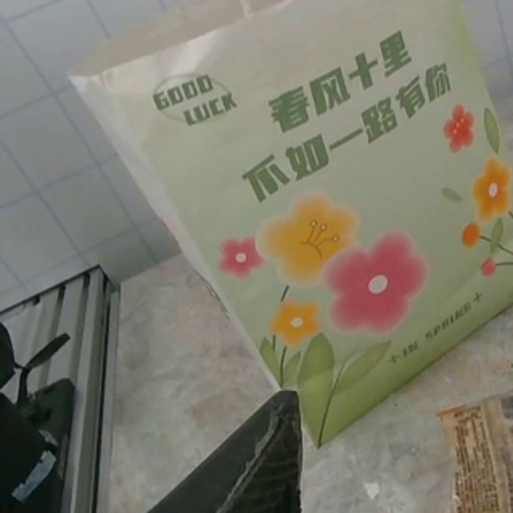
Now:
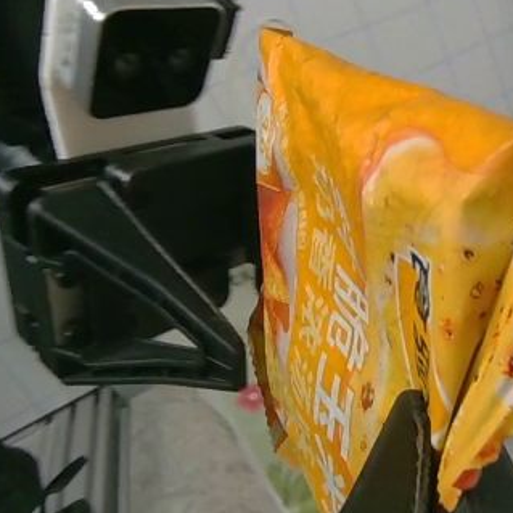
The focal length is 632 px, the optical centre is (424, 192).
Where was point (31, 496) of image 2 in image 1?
[1, 365]
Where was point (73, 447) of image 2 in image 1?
[59, 328]
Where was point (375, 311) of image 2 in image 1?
moved
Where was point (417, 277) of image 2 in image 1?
moved
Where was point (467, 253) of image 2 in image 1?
moved
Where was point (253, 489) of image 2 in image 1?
[249, 374]
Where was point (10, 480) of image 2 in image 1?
out of view
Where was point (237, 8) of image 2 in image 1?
moved
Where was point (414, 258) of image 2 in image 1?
moved
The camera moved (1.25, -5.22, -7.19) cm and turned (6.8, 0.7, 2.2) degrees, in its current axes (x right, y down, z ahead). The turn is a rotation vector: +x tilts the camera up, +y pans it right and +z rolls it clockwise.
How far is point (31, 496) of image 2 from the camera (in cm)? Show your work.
Match in image 1: (1, 365)
Lens distortion: too large to triangulate
Depth by eye ≈ 46.8 cm
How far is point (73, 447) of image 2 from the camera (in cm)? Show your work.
Match in image 1: (59, 328)
Lens distortion: too large to triangulate
Depth by eye ≈ 69.1 cm
